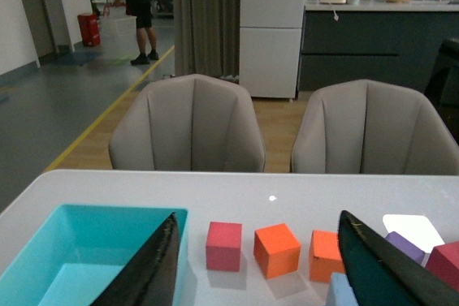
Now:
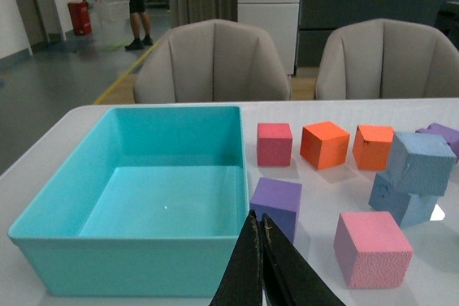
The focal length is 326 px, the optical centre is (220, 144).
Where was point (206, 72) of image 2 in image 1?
[186, 127]
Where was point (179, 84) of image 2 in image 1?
[157, 139]
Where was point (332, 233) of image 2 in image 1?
out of view
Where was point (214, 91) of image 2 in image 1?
[192, 147]
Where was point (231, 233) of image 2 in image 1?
out of view
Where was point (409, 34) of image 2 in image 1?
[393, 97]
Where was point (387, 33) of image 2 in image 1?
[370, 96]
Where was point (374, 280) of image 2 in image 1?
out of view
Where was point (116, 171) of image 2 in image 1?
[62, 270]
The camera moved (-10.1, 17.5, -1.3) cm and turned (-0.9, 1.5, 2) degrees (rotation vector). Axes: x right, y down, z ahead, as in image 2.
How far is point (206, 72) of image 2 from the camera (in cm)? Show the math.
Same point in image 1: (186, 127)
Lens distortion: small
Without the rotation = (186, 127) rotated by (0.9, -1.5, -2) degrees = (177, 123)
Shift in y = 123 - 72 = 51 px
Pixels from centre = 123 - 144 = -21 px
Depth = (focal length · move down - pixels from centre · move ahead) / shift = (326 · 17.5 - (-21) · (-1.3)) / 51 = (5705 - 27.3) / 51 = 5677.7 / 51 = 111.3 cm
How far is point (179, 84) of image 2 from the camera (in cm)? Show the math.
Same point in image 1: (157, 139)
Lens distortion: small
Without the rotation = (157, 139) rotated by (0.9, -1.5, -2) degrees = (148, 136)
Shift in y = 136 - 84 = 52 px
Pixels from centre = 136 - 144 = -8 px
Depth = (focal length · move down - pixels from centre · move ahead) / shift = (326 · 17.5 - (-8) · (-1.3)) / 52 = (5705 - 10.4) / 52 = 5694.6 / 52 = 109.5 cm
